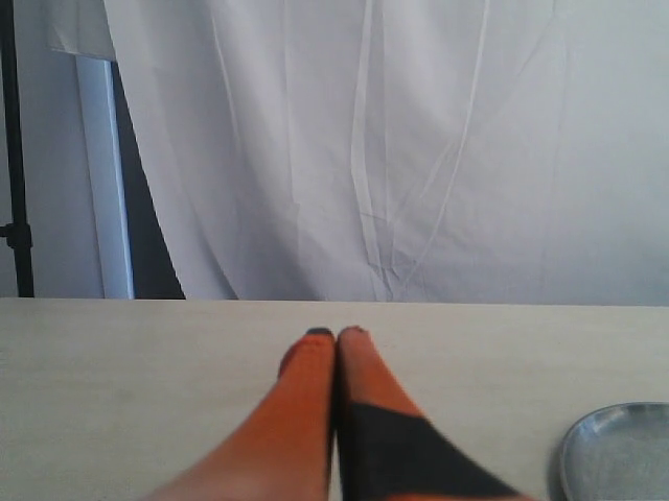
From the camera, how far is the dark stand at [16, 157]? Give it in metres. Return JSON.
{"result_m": 0.864}
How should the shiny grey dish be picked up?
Grip it gently by its rim and keep it level as you lift.
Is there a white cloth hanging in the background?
Yes, a white cloth hangs in the background.
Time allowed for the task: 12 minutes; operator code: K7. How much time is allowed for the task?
12 minutes
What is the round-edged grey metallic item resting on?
The pale tabletop
